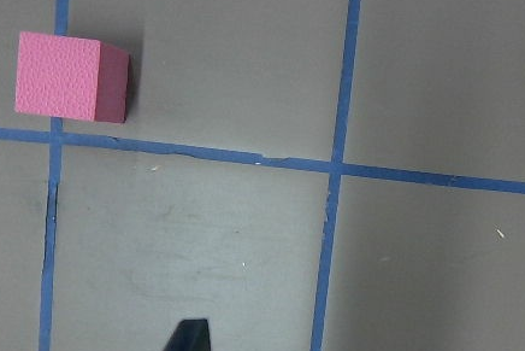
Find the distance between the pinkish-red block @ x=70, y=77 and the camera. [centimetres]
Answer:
About 40.4 cm from the camera.
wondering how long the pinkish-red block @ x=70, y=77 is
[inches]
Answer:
I'd put the pinkish-red block @ x=70, y=77 at 3.2 in.
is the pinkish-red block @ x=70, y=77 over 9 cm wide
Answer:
No.
